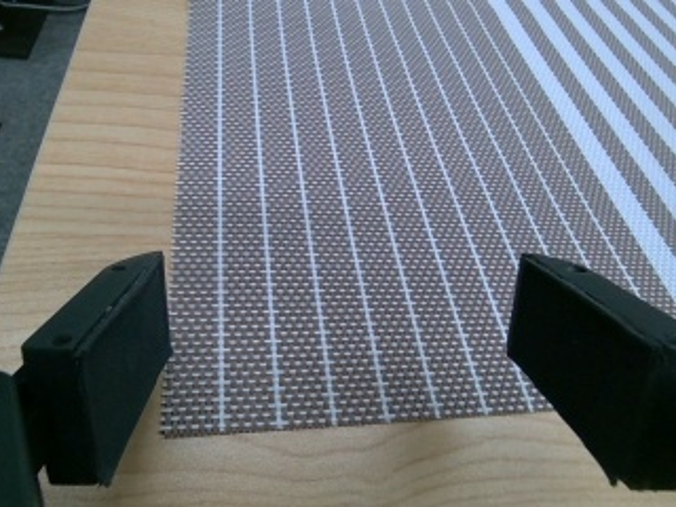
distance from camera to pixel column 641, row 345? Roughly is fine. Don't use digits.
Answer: Seven centimetres
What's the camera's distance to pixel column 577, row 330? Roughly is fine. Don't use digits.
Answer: Eight centimetres
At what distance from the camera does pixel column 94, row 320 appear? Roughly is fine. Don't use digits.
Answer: Six centimetres
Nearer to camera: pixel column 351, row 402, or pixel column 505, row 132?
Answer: Pixel column 351, row 402
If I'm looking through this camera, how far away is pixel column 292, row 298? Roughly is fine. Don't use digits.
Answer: Twelve centimetres
